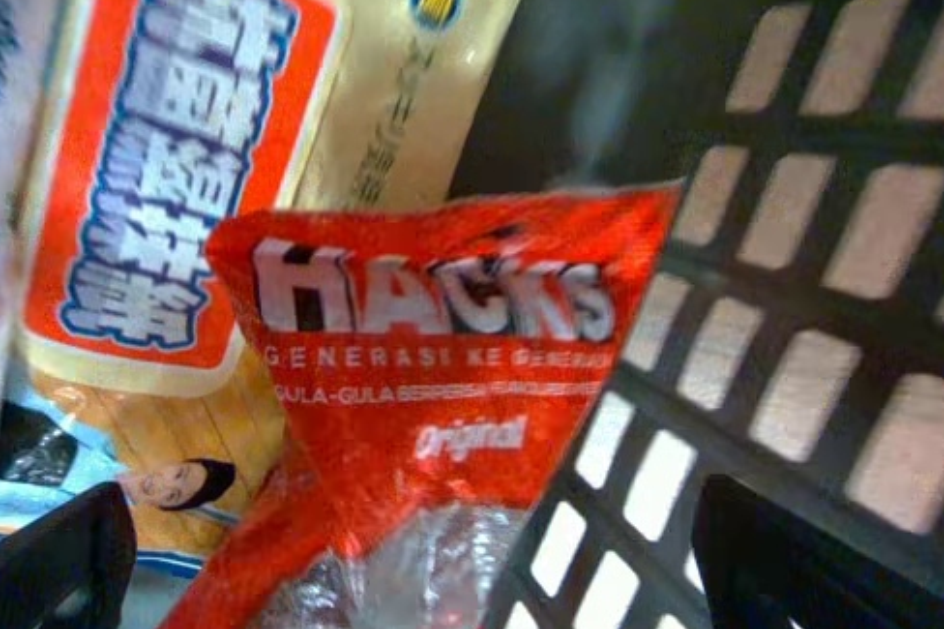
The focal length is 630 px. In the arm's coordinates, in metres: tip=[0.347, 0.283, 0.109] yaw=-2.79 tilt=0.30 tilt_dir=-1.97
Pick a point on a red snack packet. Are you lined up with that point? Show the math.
Red snack packet: pixel (436, 322)
Where the gripper would land: (387, 442)
Offset right in the picture ≈ 0.011 m
Offset up in the picture ≈ 0.021 m
Picture right, in the arm's axes = (cos(yaw), sin(yaw)) = (cos(-2.79), sin(-2.79)) = (-0.939, -0.344)
Picture up, in the arm's axes = (-sin(yaw), cos(yaw)) = (0.344, -0.939)
Move = offset right × picture right + offset up × picture up = 0.011 × (-0.939, -0.344) + 0.021 × (0.344, -0.939) = (-0.003, -0.024) m
Goal = tip + move = (0.347, 0.283) + (-0.003, -0.024) = (0.344, 0.259) m
Distance to move = √((-0.003)² + (-0.024)²) = 0.024 m
Lined up (within 0.02 m)? 0.024 ≥ 0.02, so no
